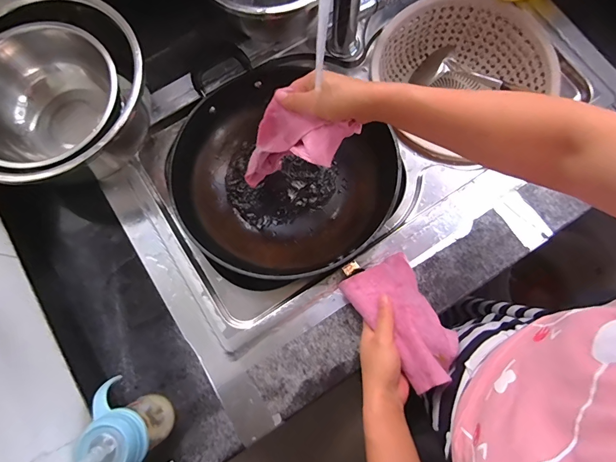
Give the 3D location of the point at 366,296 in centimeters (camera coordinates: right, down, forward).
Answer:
(7.5, 8.4, 46.8)

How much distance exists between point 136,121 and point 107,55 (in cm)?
9.2

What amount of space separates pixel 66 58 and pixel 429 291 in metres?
0.60

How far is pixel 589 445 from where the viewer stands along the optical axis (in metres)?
0.20

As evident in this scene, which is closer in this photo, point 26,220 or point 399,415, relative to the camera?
point 399,415

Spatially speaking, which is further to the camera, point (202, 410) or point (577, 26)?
point (577, 26)

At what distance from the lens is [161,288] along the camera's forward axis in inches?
20.70

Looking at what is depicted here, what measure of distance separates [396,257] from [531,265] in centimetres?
84.9

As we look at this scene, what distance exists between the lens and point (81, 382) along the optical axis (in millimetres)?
459

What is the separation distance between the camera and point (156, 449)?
0.45m

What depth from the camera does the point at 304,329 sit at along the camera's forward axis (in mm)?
514

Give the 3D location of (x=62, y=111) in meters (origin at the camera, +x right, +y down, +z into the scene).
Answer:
(-0.388, -0.188, 0.576)

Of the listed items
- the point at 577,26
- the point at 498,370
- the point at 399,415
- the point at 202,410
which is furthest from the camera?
the point at 577,26

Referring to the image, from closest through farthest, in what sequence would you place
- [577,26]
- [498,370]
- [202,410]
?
[498,370], [202,410], [577,26]

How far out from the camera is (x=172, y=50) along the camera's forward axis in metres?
0.61

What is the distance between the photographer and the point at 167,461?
0.45 m

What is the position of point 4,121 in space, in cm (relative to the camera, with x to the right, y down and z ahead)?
(-41.4, -14.9, 49.7)

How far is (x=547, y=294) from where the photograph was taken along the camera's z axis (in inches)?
45.18

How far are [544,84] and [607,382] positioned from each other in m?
0.57

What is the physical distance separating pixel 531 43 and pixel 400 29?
8.74 inches

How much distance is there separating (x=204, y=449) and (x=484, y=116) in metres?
0.52

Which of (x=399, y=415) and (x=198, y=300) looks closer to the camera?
(x=399, y=415)

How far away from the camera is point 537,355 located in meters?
0.29
